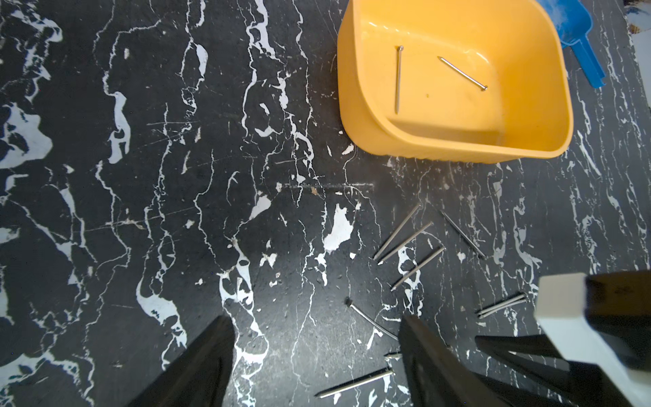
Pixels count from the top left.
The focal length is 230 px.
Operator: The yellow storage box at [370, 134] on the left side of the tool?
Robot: no
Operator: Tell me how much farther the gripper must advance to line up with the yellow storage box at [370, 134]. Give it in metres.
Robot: 0.121 m
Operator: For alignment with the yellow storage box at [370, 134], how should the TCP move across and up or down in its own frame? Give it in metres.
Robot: 0.041 m right; 0.049 m up
